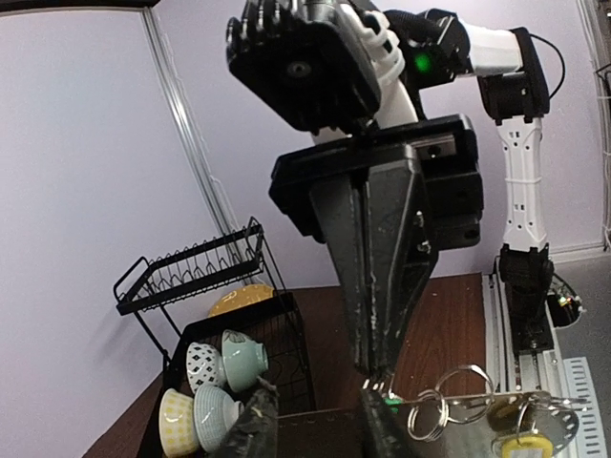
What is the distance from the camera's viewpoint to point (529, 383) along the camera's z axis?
14.19 inches

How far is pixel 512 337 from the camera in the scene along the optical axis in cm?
45.0

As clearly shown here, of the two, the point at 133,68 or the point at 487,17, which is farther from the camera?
the point at 133,68

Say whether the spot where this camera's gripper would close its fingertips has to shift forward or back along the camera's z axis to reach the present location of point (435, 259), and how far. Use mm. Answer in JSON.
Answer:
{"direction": "forward", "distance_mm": 57}

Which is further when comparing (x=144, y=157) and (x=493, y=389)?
(x=144, y=157)

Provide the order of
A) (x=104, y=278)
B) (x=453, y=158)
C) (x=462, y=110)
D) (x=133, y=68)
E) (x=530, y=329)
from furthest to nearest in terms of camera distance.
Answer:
1. (x=133, y=68)
2. (x=104, y=278)
3. (x=462, y=110)
4. (x=530, y=329)
5. (x=453, y=158)

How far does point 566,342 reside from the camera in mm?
384

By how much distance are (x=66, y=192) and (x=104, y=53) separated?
1.282 ft

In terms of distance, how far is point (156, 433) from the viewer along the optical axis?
42.3 centimetres

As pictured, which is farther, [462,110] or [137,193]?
[137,193]

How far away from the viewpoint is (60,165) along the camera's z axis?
0.534 m

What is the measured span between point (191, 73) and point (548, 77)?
34.43 inches

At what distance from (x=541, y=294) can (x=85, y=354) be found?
86.6cm

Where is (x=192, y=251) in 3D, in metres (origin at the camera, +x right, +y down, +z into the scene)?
(-0.262, 0.028, 0.654)

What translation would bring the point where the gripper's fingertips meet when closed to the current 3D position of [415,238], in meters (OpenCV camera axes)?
(0.043, -0.052, 0.043)

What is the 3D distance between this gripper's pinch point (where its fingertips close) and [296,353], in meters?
0.527

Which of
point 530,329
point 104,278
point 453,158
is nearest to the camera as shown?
point 453,158

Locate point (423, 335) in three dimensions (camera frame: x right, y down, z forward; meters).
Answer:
(0.198, 0.177, 0.546)

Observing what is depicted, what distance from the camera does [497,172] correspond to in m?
0.580

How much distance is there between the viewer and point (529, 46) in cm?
30.2

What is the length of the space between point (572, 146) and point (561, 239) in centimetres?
20.9

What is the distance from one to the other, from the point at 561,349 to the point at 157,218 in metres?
0.906

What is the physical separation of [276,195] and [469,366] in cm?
44.8

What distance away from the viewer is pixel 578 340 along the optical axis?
374mm

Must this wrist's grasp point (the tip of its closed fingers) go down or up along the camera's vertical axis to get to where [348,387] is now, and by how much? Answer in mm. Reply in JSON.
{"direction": "down", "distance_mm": 195}

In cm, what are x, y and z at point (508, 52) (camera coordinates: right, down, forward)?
(23.8, -22.9, 30.0)

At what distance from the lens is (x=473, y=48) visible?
10.10 inches
